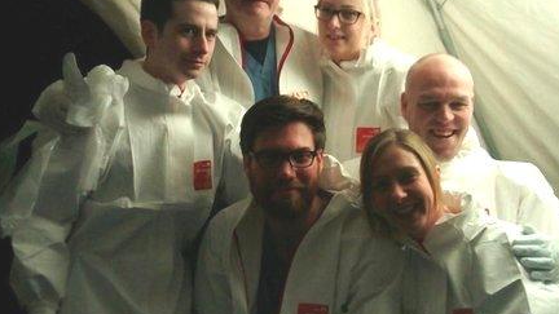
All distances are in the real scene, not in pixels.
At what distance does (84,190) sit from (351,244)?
644 mm

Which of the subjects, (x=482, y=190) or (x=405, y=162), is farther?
(x=482, y=190)

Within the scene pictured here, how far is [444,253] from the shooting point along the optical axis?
1276 mm

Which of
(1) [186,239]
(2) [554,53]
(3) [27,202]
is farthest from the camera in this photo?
(2) [554,53]

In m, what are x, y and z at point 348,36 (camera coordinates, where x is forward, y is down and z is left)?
(1.81, -0.39, -0.22)

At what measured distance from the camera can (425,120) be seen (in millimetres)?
1580

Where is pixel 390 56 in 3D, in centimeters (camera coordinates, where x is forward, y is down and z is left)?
(189, -34, -37)

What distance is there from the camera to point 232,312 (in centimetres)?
141

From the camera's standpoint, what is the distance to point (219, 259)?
1438 millimetres

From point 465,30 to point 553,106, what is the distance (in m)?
0.52

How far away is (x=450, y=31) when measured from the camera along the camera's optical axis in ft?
8.52

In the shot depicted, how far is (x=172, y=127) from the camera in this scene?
1475 mm

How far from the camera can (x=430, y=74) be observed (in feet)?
5.15

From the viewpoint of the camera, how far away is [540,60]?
234 cm

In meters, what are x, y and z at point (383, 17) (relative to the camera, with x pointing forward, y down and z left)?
(2.43, -0.61, -0.45)

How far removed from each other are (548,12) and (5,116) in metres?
1.97

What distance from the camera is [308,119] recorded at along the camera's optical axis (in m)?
1.42

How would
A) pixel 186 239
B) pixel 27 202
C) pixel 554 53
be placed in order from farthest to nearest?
1. pixel 554 53
2. pixel 186 239
3. pixel 27 202

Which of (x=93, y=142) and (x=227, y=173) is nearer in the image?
(x=93, y=142)

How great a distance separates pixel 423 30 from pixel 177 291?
1.74 m

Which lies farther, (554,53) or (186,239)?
(554,53)

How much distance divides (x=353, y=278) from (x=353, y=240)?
0.09m

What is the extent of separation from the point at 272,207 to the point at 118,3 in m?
0.86
